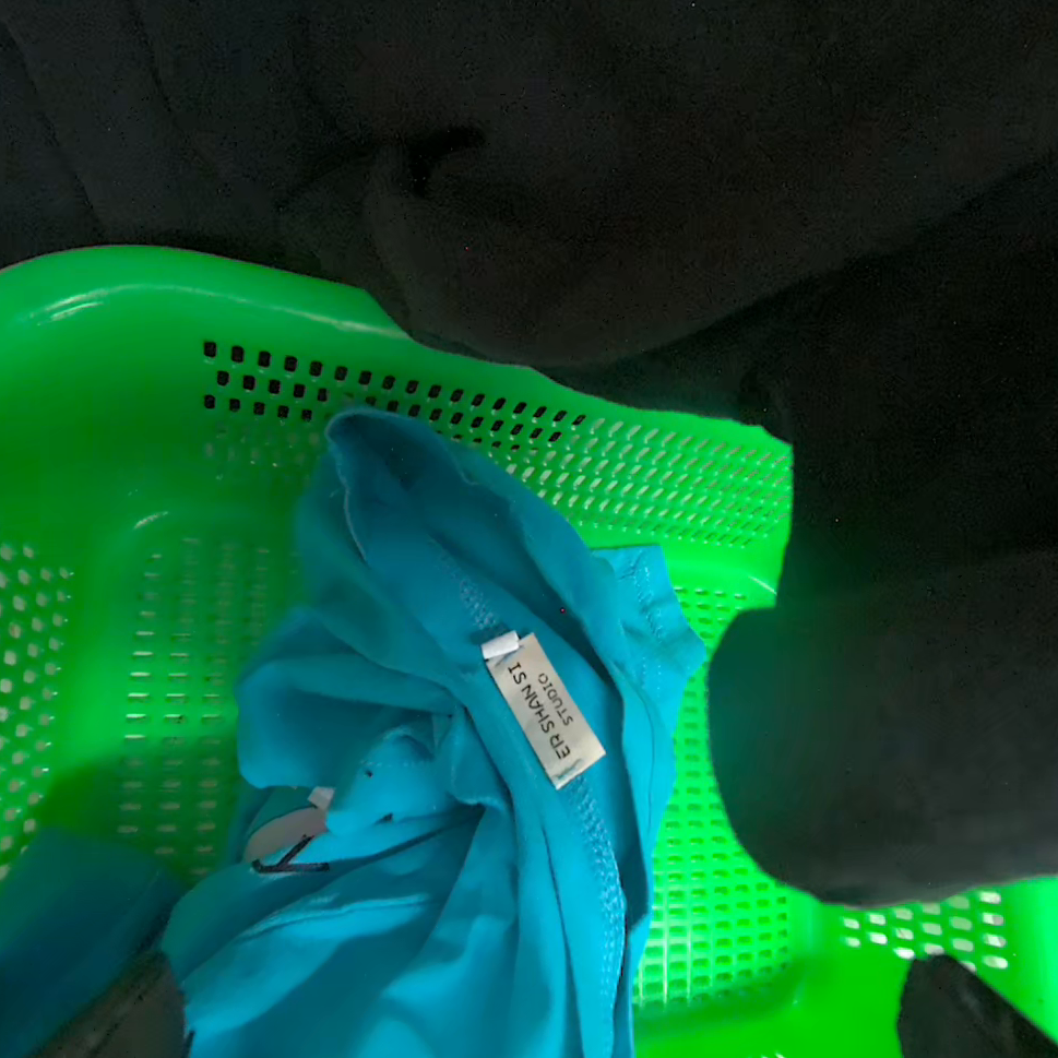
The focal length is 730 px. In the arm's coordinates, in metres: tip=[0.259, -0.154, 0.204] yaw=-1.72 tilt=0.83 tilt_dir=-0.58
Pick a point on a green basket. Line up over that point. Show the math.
Green basket: pixel (82, 443)
Where the gripper would land: (356, 895)
Error right in the picture ≈ -0.081 m
Error up in the picture ≈ 0.116 m
Picture right, in the arm's axes = (cos(yaw), sin(yaw)) = (cos(-1.72), sin(-1.72)) = (-0.149, -0.989)
Picture up, in the arm's axes = (-sin(yaw), cos(yaw)) = (0.989, -0.149)
Move = error right × picture right + error up × picture up = -0.081 × (-0.149, -0.989) + 0.116 × (0.989, -0.149) = (0.127, 0.063) m
Target = tip + move = (0.259, -0.154) + (0.127, 0.063) = (0.386, -0.091) m
Length of the move = √(0.127² + 0.063²) = 0.142 m
Lined up already (within 0.02 m)? 0.142 ≥ 0.02, so no
